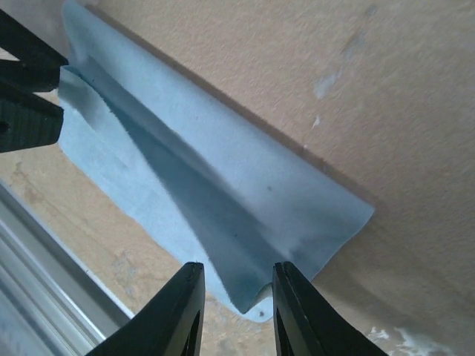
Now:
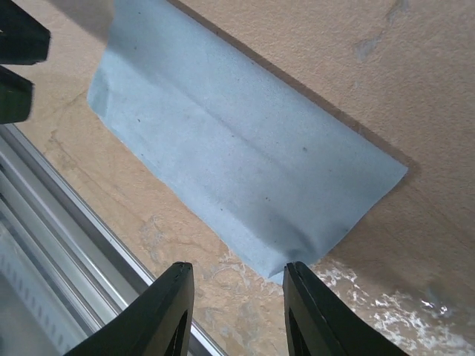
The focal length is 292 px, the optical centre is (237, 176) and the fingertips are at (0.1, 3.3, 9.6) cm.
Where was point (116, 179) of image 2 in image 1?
[85, 213]
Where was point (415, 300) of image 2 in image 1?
[392, 340]
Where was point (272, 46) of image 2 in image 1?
[230, 80]
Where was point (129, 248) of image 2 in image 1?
[104, 282]
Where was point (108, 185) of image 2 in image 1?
[78, 218]
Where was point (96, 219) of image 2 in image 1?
[71, 250]
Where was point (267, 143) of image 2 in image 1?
[232, 181]
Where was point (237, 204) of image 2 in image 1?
[207, 241]
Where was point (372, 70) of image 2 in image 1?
[333, 106]
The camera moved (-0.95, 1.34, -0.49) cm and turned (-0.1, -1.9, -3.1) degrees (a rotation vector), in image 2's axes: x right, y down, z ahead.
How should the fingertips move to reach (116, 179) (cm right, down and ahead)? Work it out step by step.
Match in image 1: (85, 213)
Lens distortion: small
Corrected for the turn = (85, 213) rotated by (0.1, 1.9, 3.1) degrees = (95, 204)
Disparity in y = 204 - 179 = 25 px
Pixels from centre = 204 - 176 = 28 px
Depth = (focal length * move down - pixels from centre * move ahead) / disparity = (292 * 1.34 - 28 * (-0.49)) / 25 = (391.28 - (-13.72)) / 25 = 405 / 25 = 16.2 cm
Right of the camera = (x - centre x) * depth / focal length = (116 - 237) * 16.2 / 292 = -6.7 cm
Down from the camera = (y - centre y) * depth / focal length = (179 - 176) * 16.2 / 292 = 0.2 cm
Offset = (right, down, depth) - fingertips = (-6.7, 0.2, 16.2) - (0.1, 3.3, 9.6) = (-6.8, -3.1, 6.6) cm
Between the fingers? no
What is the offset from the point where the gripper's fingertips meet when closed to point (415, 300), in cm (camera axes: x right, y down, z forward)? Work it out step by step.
Match in image 1: (392, 340)
Lens distortion: small
Corrected for the turn = (392, 340) rotated by (0.1, 1.9, 3.1) degrees = (395, 351)
Disparity in y = 351 - 300 = 51 px
Pixels from centre = 351 - 176 = 175 px
Depth = (focal length * move down - pixels from centre * move ahead) / disparity = (292 * 1.34 - 175 * (-0.49)) / 51 = (391.28 - (-85.75)) / 51 = 477.03 / 51 = 9.4 cm
Right of the camera = (x - centre x) * depth / focal length = (415 - 237) * 9.4 / 292 = 5.7 cm
Down from the camera = (y - centre y) * depth / focal length = (300 - 176) * 9.4 / 292 = 4.0 cm
Offset = (right, down, depth) - fingertips = (5.7, 4.0, 9.4) - (0.1, 3.3, 9.6) = (5.6, 0.7, -0.2) cm
Between the fingers? no
